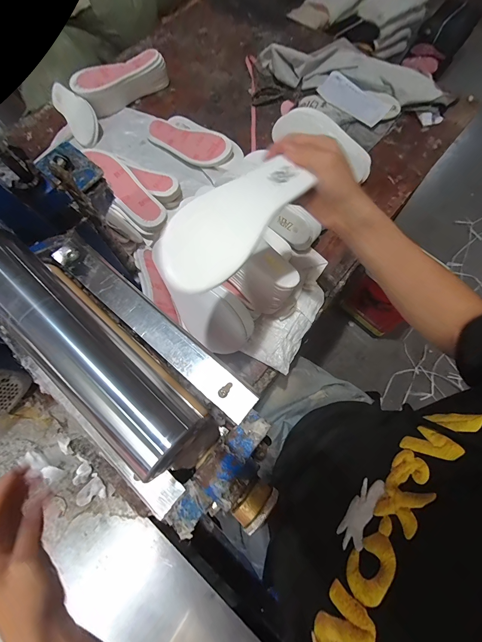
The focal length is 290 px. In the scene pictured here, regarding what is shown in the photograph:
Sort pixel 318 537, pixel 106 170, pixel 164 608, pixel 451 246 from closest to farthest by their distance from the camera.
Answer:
1. pixel 318 537
2. pixel 164 608
3. pixel 106 170
4. pixel 451 246

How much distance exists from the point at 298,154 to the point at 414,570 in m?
0.381

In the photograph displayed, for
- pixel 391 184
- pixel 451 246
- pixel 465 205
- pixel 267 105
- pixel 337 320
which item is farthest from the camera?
pixel 465 205

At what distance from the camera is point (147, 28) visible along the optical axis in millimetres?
1559

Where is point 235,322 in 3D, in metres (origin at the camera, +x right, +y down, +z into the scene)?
(-0.009, 0.002, 0.491)

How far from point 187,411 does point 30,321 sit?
13.7 centimetres

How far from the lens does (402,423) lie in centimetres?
31.9

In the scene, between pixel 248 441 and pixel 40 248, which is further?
pixel 40 248

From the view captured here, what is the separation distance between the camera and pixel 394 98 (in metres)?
0.705

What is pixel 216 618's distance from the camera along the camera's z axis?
0.425 meters

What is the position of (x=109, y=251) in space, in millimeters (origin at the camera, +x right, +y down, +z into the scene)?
(-183, -97, 404)

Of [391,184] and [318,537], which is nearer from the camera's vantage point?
[318,537]

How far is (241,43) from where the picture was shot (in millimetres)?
840

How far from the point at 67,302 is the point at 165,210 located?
0.354 m

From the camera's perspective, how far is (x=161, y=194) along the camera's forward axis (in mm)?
579

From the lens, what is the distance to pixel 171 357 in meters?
0.273

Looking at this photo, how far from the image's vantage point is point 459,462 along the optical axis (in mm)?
214

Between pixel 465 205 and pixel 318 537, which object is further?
pixel 465 205

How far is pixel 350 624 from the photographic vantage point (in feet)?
0.650

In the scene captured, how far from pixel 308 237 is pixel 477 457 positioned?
16.95 inches

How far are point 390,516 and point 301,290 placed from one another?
1.298 ft

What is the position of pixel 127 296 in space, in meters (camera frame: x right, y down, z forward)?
(-0.116, -0.025, 0.297)

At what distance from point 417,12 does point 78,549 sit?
9.587ft
